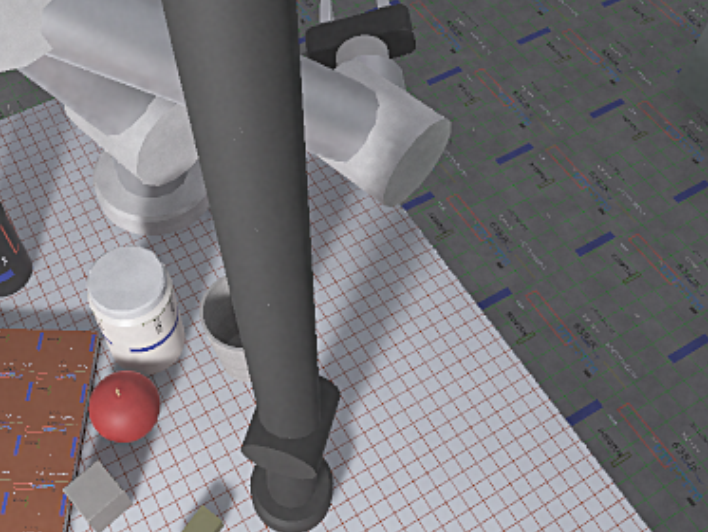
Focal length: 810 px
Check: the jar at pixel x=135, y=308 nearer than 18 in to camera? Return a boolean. False
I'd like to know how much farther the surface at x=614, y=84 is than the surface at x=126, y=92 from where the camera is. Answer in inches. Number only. 58.9
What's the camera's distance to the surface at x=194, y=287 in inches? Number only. 33.3
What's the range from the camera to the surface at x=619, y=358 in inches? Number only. 70.6
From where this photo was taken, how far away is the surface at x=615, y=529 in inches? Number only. 29.7
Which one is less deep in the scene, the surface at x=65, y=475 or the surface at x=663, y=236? surface at x=65, y=475
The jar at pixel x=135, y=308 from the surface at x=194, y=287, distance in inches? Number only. 6.5
